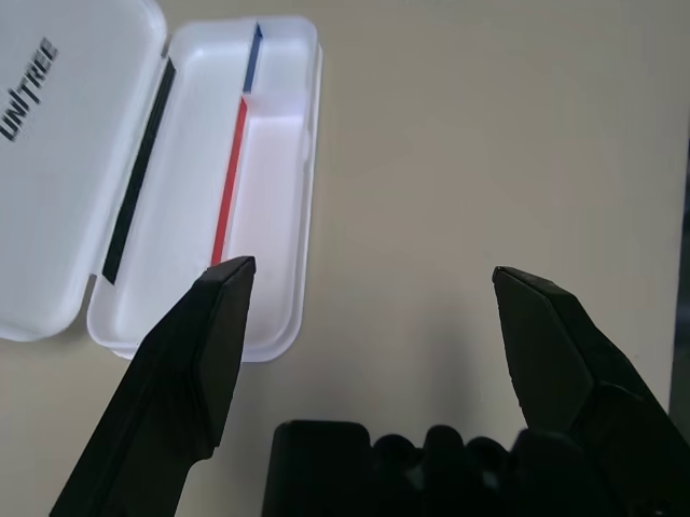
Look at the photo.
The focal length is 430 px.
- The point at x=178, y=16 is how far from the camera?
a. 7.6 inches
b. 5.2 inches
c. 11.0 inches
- c
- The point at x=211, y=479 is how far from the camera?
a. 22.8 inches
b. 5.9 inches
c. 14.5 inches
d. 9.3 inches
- b
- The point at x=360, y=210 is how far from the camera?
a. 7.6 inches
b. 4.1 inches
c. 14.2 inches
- a
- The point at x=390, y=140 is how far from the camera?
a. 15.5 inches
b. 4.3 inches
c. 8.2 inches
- c
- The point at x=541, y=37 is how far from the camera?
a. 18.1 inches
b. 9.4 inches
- b
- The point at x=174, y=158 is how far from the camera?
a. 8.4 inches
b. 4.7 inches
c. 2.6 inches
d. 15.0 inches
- a
